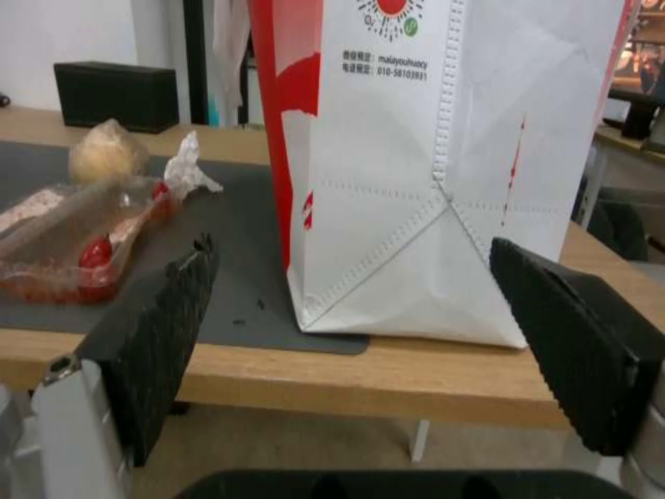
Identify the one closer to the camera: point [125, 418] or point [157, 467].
point [125, 418]
